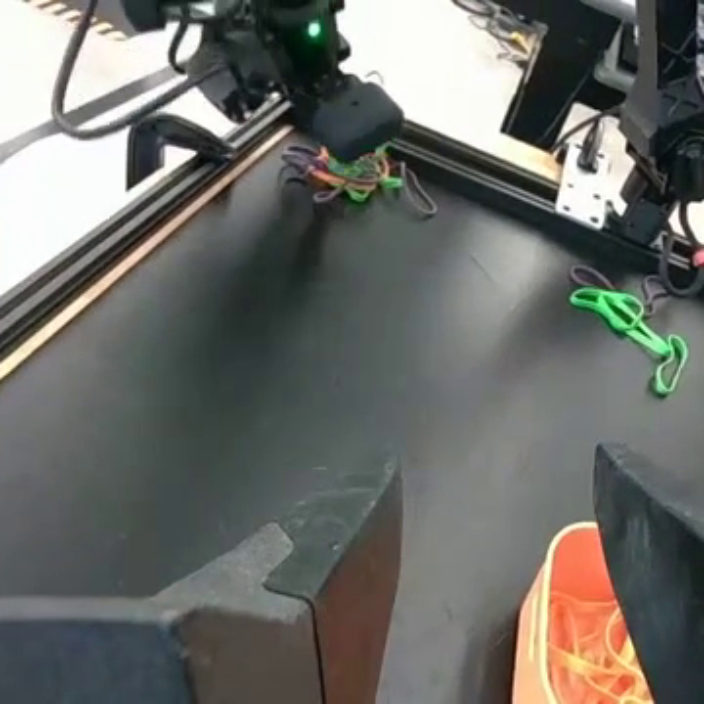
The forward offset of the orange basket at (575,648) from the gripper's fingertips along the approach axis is 6.0 inches.
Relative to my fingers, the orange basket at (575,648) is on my right.
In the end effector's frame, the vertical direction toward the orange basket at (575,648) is down.
